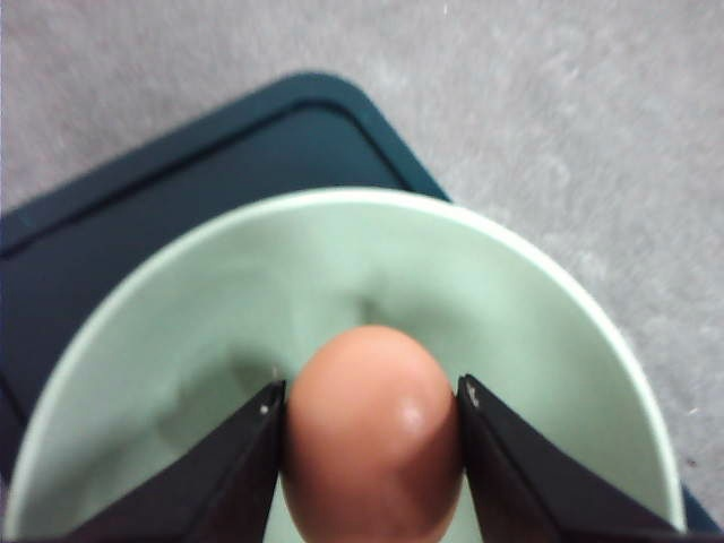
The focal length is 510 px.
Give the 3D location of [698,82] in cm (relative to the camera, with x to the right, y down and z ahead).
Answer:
(14.6, -8.6, 23.4)

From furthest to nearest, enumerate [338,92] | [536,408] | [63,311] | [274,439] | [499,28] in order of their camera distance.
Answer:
[499,28] → [338,92] → [63,311] → [536,408] → [274,439]

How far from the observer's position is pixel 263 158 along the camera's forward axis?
7.53 inches

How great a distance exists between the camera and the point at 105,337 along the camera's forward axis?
0.11 m

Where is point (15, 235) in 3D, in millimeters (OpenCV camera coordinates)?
(-118, -11, 168)

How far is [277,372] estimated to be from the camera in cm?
15.8

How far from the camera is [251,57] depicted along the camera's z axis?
210 millimetres

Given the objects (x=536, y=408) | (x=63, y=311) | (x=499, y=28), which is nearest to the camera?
(x=536, y=408)

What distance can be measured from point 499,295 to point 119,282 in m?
0.12

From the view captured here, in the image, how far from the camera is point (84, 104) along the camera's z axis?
0.638ft

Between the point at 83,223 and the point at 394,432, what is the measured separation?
0.439 ft

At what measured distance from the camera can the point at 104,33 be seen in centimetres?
20.6

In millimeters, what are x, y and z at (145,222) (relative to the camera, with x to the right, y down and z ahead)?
(-80, -17, 178)

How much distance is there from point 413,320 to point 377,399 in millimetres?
52

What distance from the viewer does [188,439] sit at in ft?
0.47

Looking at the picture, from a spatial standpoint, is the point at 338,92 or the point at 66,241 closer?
the point at 66,241

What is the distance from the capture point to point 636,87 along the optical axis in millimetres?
228

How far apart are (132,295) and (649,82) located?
0.751 feet

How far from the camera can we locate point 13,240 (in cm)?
16.8

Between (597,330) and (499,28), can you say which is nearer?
(597,330)

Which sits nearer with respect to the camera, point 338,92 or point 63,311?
point 63,311

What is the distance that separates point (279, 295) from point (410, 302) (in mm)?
38

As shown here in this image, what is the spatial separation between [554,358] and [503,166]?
0.10 metres
